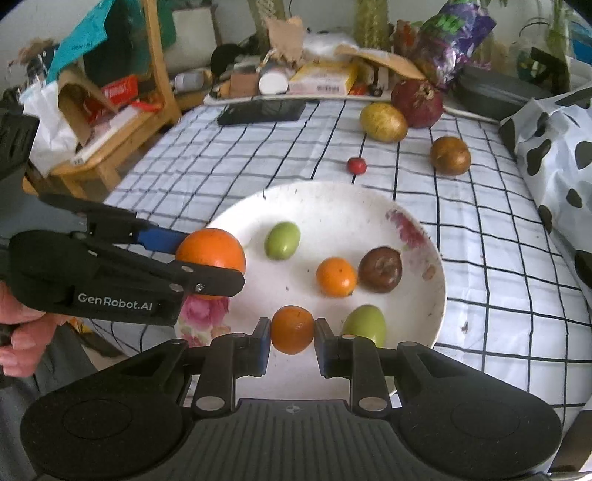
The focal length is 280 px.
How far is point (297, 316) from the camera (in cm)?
13.5
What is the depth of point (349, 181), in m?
0.291
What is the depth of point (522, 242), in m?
0.206
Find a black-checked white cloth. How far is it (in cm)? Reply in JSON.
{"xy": [517, 319], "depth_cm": 16.6}
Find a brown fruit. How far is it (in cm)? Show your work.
Position in the image: (381, 268)
Edges: (380, 246), (380, 292)
Span in pixels = 292 - 246 = 46 px
Real span: about 3.4 cm
Depth = focal length * real span / span in pixels = 280 * 3.4 / 46 = 20.7 cm
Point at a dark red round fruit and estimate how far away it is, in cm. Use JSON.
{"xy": [356, 164], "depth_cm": 28.7}
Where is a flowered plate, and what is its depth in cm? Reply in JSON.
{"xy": [344, 221], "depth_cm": 24.4}
